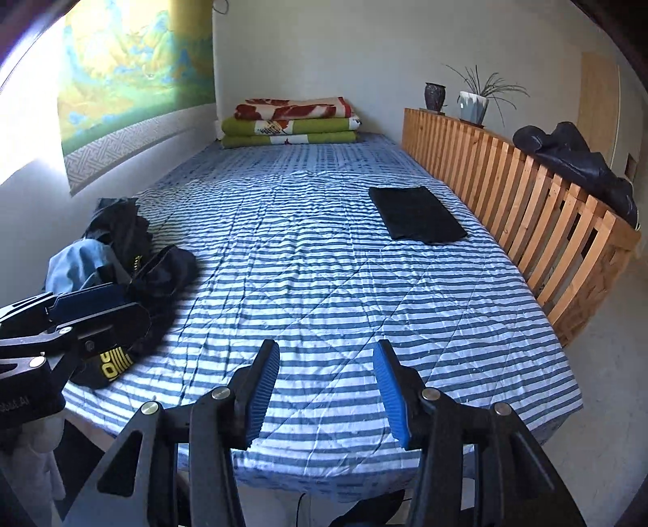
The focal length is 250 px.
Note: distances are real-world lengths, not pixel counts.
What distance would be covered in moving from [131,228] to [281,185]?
0.526 metres

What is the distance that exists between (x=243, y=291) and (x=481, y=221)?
75.6cm

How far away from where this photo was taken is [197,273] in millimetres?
499

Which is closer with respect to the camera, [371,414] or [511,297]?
[371,414]

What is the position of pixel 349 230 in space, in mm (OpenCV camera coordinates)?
(63, -127, 615)

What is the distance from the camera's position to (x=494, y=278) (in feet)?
1.610

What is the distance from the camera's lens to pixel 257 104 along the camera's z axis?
129.4 cm

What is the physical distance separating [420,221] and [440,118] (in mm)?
677

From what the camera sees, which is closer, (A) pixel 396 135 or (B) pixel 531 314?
(B) pixel 531 314

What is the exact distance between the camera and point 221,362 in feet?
1.154

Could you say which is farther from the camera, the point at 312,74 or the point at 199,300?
the point at 312,74

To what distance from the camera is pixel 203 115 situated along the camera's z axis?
139.5cm

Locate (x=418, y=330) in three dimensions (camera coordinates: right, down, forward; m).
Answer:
(0.158, 0.082, 0.399)

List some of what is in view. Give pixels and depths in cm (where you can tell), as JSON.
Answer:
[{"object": "folded black garment", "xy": [423, 219], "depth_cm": 62.9}, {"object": "wooden slatted rail", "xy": [526, 202], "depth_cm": 48.3}, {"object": "potted plant", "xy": [476, 101], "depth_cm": 71.9}, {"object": "vase", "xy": [434, 97], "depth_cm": 104.7}, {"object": "dark jacket", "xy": [579, 161]}, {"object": "striped bedspread", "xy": [324, 283], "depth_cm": 47.9}]

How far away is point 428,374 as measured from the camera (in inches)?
13.25

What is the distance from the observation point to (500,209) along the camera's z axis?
595mm

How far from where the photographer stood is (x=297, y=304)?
0.443 m

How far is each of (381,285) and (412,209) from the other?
312 millimetres
